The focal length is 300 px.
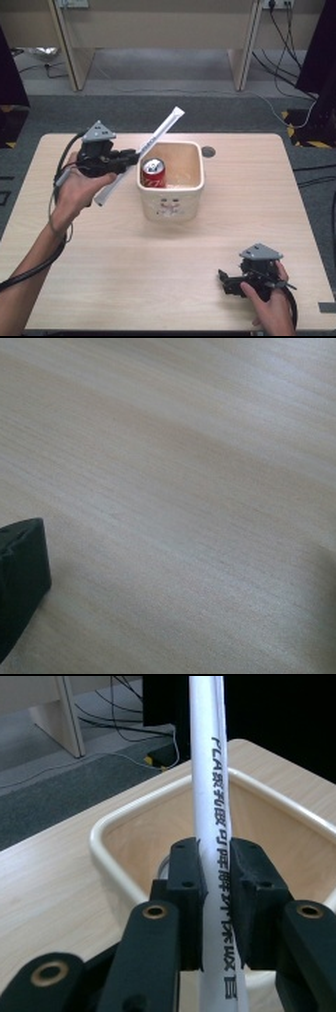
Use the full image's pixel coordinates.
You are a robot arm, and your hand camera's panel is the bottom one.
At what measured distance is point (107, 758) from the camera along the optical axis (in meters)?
1.709

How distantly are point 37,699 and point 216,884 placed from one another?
1.620 metres

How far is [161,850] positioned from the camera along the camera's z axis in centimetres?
28.7

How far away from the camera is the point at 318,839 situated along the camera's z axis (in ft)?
0.782

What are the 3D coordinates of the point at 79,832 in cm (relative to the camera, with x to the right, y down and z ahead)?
(-12.2, -1.7, 43.2)

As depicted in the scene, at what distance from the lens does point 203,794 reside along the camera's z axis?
0.381ft

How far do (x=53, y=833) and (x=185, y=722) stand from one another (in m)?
1.252

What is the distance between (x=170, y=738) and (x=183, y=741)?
0.313 meters

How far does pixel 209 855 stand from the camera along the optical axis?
0.344ft

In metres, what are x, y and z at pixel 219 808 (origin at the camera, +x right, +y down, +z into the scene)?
(0.019, -0.013, 0.114)

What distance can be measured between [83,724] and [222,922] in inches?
82.50

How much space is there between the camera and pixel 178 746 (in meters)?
1.598

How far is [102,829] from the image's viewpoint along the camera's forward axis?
0.722ft

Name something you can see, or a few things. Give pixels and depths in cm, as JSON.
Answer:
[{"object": "straw", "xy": [210, 781], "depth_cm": 11.8}]

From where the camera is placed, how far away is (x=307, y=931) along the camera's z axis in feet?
0.204

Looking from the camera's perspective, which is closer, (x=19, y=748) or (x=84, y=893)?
(x=84, y=893)

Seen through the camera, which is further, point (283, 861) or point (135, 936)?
point (283, 861)
